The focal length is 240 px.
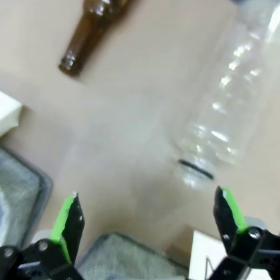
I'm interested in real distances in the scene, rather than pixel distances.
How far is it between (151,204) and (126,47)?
18.6 cm

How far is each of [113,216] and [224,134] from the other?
0.16 metres

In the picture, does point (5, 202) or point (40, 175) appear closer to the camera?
point (5, 202)

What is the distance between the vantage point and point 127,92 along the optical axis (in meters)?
0.28

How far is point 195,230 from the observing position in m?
0.27

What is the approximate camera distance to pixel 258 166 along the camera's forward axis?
28.4 centimetres

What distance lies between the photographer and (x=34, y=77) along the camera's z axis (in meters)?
0.27

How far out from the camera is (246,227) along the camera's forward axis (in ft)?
0.33

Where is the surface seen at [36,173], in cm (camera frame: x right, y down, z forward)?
(-11.6, 3.7, 25.5)

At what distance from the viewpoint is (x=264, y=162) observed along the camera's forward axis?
0.28 meters

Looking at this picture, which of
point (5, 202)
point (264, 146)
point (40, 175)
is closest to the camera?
point (5, 202)

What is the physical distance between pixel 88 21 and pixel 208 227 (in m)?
0.27

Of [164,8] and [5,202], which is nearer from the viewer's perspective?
[5,202]

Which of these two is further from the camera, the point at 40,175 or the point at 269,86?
the point at 269,86

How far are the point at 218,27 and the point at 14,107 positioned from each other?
269 millimetres

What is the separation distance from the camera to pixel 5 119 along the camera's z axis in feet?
0.70

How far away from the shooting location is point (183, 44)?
0.28m

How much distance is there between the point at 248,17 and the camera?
11.67 inches

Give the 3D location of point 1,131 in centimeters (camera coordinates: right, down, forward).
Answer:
(-14.3, -0.8, 22.3)

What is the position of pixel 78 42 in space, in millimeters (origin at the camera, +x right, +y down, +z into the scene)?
(-65, -103, 238)

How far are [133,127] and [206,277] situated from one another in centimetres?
17.6

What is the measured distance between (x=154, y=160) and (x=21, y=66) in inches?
7.80

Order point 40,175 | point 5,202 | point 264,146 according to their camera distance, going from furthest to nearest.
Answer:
point 264,146
point 40,175
point 5,202
